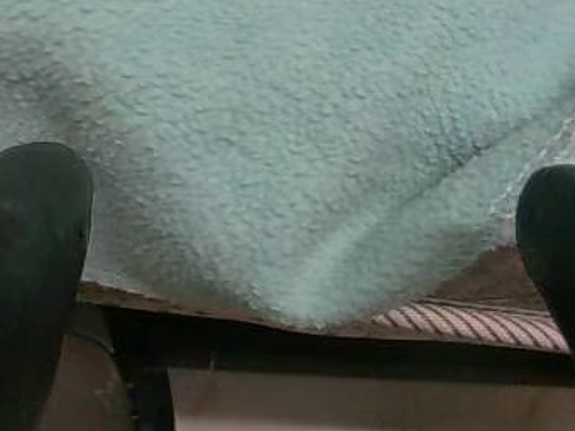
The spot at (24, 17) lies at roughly 102 millimetres from the camera.
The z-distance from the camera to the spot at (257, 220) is 114 millimetres.
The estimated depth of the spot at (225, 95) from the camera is 111 millimetres.
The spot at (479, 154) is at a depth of 122 millimetres.
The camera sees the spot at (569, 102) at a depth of 124 millimetres.
